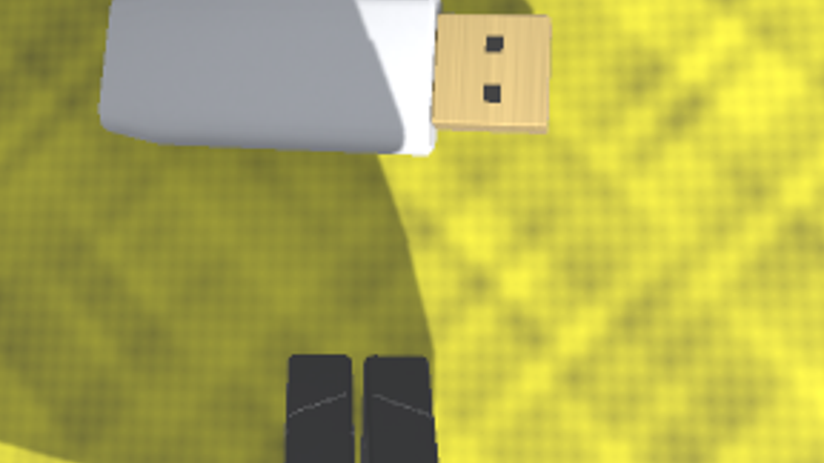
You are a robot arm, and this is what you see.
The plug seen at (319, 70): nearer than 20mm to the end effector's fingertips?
no
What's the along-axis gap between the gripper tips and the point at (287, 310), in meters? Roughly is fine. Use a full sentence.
The gripper's remaining advance to be level with the point at (287, 310) is 0.02m.
